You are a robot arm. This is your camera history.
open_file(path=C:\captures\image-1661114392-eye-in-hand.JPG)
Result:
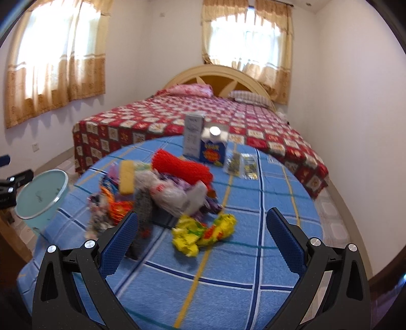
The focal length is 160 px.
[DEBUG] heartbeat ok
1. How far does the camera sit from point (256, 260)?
The depth at point (256, 260) is 19.3 centimetres.
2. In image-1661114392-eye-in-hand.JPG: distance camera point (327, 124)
Point (327, 124) lies at roughly 151.5 centimetres from the camera.
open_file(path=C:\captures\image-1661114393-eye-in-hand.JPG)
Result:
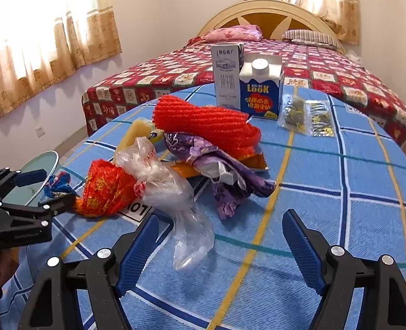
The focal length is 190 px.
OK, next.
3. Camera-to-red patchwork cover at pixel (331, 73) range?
Along the camera's viewing axis, the red patchwork cover at pixel (331, 73) is 53.8 centimetres out.
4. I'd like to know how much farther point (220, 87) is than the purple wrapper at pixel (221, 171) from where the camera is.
Point (220, 87) is farther from the camera than the purple wrapper at pixel (221, 171) by 20.2 centimetres.
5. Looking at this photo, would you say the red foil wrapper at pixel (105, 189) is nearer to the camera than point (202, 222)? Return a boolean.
false
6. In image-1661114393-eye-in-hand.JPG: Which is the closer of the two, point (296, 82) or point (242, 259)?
Comparing point (296, 82) with point (242, 259), the nearer to the camera is point (242, 259).
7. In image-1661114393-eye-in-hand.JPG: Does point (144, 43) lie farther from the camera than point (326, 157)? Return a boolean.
true
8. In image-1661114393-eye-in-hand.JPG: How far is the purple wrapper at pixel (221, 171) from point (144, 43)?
Measured point to point, the purple wrapper at pixel (221, 171) and point (144, 43) are 276.9 centimetres apart.
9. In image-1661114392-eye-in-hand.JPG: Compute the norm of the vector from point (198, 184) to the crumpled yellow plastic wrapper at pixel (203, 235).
Straight-line distance, point (198, 184) to the crumpled yellow plastic wrapper at pixel (203, 235): 7.5 centimetres.
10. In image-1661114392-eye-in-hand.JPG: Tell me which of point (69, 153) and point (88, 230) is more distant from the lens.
Of point (69, 153) and point (88, 230), the one farther from the camera is point (69, 153).
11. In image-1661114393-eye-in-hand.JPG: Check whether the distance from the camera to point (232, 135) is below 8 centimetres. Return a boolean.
false
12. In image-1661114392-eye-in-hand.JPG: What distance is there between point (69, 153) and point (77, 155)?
The estimated distance from point (77, 155) to point (69, 153) is 88.1 centimetres.
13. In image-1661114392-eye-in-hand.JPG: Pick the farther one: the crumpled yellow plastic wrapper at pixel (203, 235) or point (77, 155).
Checking the crumpled yellow plastic wrapper at pixel (203, 235) against point (77, 155), the farther from the camera turns out to be point (77, 155).
